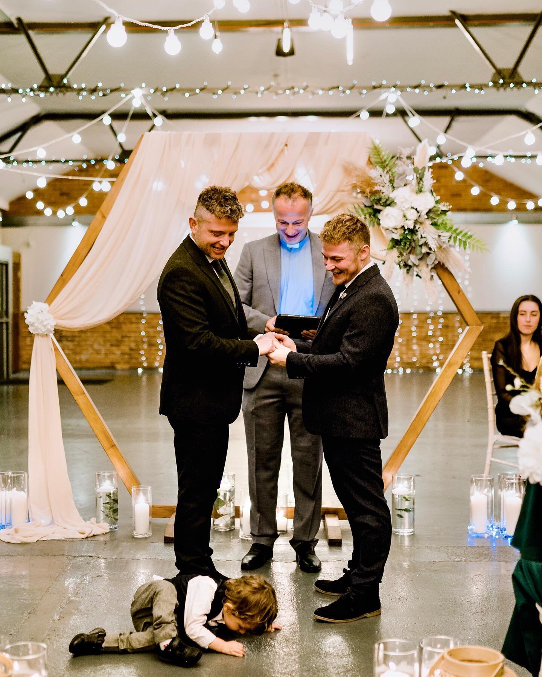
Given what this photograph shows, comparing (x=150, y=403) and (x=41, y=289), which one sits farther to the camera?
(x=41, y=289)

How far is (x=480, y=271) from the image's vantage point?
14.0m

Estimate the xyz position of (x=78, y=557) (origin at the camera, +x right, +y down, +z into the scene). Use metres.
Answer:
(-0.99, 1.12, 3.83)

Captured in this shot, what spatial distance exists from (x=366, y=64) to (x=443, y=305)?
240 inches

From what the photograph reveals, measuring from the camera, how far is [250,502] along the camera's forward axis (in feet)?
13.8

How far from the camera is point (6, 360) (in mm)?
13656

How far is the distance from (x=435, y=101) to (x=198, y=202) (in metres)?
8.36

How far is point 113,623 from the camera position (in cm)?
300

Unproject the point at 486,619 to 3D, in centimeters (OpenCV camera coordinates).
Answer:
(88, 114, 304)

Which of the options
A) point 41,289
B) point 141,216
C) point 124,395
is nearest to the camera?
point 141,216

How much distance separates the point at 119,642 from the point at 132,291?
2391 millimetres

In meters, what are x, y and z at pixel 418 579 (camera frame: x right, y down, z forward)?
(0.70, 1.13, 3.53)

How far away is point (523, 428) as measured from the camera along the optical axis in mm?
4723

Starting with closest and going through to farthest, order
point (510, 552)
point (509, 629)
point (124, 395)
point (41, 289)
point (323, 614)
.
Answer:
point (509, 629) → point (323, 614) → point (510, 552) → point (124, 395) → point (41, 289)

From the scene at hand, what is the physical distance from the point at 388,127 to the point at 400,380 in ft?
13.7

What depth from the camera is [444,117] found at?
11.0 m

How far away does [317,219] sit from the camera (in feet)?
40.5

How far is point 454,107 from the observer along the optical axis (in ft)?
35.4

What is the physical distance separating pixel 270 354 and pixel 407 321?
37.0 ft

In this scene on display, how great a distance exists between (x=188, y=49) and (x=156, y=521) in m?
5.73

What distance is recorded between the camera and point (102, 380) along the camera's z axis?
42.5ft

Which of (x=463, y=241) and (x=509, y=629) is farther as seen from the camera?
(x=463, y=241)

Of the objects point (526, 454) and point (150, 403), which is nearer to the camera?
point (526, 454)
